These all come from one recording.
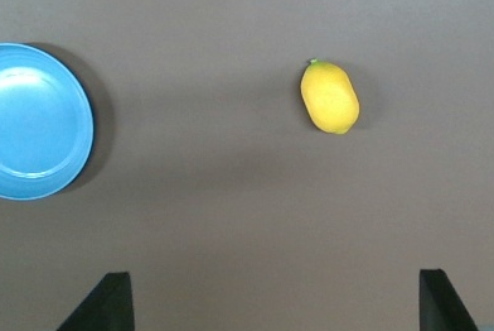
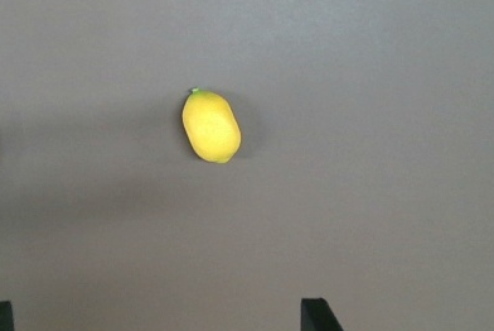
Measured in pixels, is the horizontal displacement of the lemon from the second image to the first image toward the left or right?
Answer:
right
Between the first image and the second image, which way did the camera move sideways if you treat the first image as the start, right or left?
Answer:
right
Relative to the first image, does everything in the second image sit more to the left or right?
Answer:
left
